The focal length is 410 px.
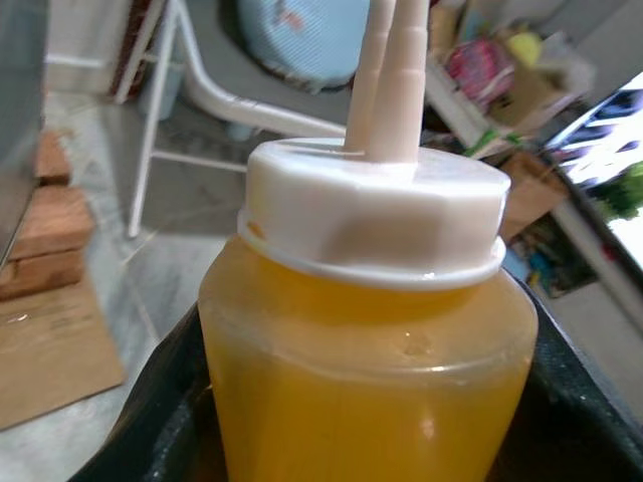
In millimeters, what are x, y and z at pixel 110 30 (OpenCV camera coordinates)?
(-486, -480, 912)

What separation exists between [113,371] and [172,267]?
23.9 cm

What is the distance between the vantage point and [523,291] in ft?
0.223

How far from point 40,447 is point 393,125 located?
33.15 inches

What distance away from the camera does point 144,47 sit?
920mm

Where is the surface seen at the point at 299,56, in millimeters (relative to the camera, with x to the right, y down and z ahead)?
(-41, -331, 724)

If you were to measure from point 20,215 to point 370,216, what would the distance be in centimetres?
73.2

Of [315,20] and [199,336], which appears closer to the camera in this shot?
[199,336]

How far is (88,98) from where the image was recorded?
1005 mm

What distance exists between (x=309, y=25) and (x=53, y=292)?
707 millimetres

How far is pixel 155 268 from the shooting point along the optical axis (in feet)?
2.886

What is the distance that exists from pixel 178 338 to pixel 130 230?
0.910m

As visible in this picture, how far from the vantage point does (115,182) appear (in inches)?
36.31

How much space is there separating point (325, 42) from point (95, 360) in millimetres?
744

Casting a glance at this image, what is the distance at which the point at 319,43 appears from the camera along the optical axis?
737 millimetres

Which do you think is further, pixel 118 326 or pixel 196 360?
pixel 118 326

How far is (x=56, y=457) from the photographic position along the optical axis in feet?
2.176

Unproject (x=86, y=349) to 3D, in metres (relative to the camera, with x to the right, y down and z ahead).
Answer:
(-0.454, 0.212, 0.772)

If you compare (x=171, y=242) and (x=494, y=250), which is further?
(x=171, y=242)

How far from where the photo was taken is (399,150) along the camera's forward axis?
0.211 ft

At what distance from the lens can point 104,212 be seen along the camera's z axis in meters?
0.880
